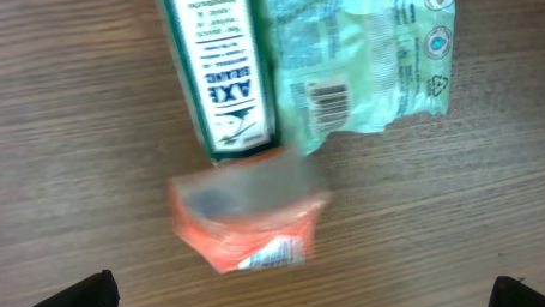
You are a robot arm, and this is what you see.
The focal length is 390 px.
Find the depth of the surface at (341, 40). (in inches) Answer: 5 in.
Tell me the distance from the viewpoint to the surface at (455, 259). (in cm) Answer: 28 cm.
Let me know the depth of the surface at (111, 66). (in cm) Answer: 16 cm.
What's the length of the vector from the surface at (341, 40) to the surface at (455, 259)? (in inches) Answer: 8 in.
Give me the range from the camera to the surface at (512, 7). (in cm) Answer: 17 cm.
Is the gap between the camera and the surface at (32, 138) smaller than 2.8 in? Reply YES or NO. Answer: NO.
